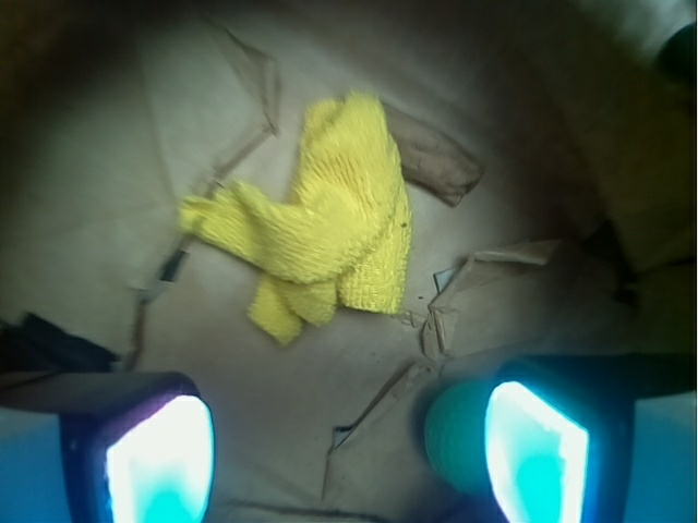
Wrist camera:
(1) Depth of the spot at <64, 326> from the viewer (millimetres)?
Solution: 139 mm.
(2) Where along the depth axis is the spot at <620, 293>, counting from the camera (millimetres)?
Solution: I'd say 141 mm.
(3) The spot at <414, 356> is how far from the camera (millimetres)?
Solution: About 154 mm from the camera.
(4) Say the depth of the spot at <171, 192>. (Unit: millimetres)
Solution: That's 143 mm.
